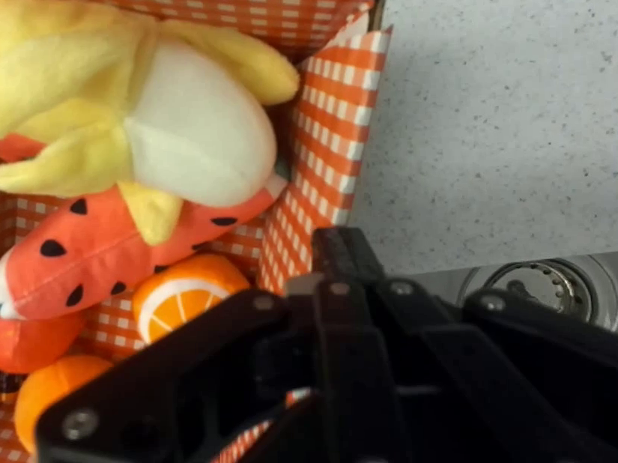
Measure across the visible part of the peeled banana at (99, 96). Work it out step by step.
Actual size ~ 6.6 cm
Edges: (68, 197), (126, 11)
Size in the image = sqrt((126 - 68)**2 + (197 - 11)**2) = 195 px
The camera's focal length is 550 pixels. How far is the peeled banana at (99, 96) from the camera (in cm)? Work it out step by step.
Distance = focal length * actual size / size in the image = 550 * 6.6 / 195 = 18.6 cm
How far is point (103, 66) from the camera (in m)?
0.166
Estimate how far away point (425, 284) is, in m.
0.287
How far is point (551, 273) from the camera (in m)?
0.449
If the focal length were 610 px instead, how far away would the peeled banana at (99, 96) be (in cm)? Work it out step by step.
Distance = focal length * actual size / size in the image = 610 * 6.6 / 195 = 20.6 cm
